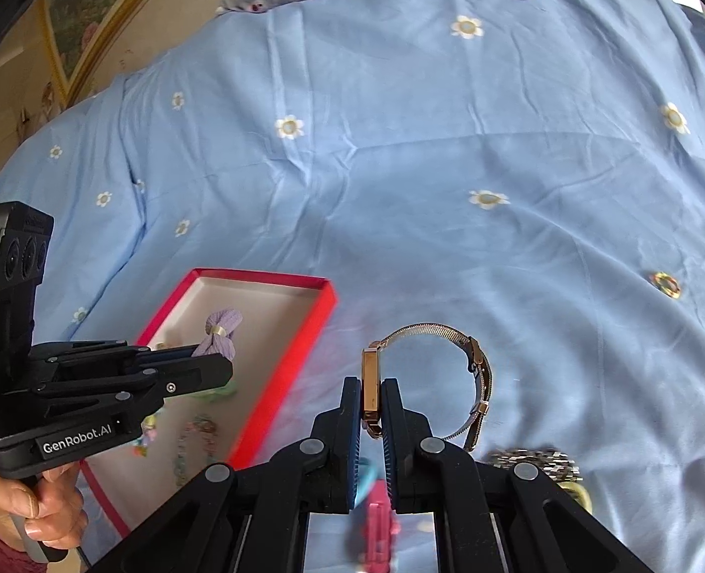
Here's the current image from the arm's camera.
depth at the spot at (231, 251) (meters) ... 0.46
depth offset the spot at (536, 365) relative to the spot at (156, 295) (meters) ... -0.27
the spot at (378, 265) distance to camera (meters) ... 0.30
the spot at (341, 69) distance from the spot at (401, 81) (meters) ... 0.10
